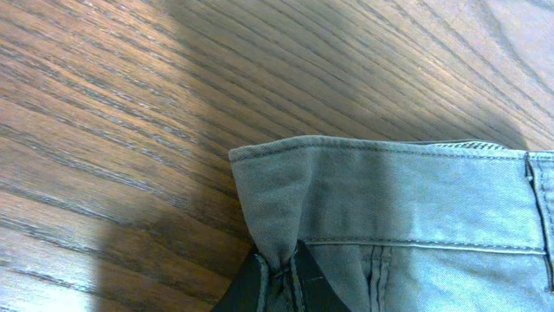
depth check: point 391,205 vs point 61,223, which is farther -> point 391,205
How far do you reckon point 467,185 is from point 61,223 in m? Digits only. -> 0.159
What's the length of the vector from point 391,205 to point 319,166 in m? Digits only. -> 0.036
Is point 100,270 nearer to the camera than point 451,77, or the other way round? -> point 100,270
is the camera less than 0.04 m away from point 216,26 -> No.
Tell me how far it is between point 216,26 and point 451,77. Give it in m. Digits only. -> 0.123
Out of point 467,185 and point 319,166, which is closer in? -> point 319,166
